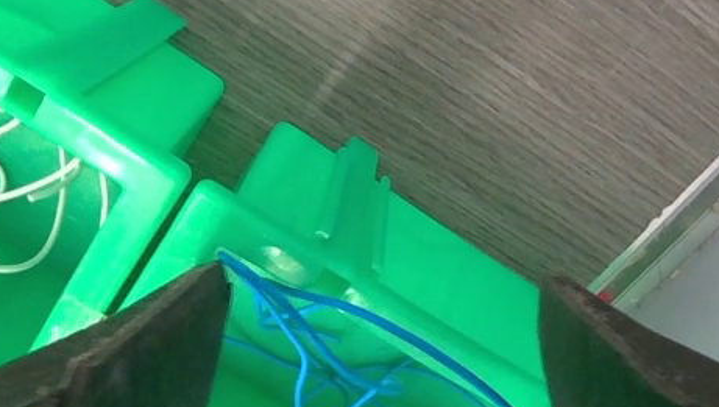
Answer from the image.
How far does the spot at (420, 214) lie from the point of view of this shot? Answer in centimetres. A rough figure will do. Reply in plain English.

From where the picture was taken, the spot at (420, 214) is about 23 centimetres away.

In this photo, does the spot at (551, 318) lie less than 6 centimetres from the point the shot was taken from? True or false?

False

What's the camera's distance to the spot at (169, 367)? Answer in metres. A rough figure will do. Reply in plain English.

The spot at (169, 367) sits 0.12 metres from the camera.

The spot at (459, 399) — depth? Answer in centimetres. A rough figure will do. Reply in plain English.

From the viewpoint of this photo, the spot at (459, 399) is 26 centimetres away.

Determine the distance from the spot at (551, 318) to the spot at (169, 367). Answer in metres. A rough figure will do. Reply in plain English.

The segment joining the spot at (551, 318) and the spot at (169, 367) has a length of 0.07 metres.

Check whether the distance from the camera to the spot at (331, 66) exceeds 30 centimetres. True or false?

False

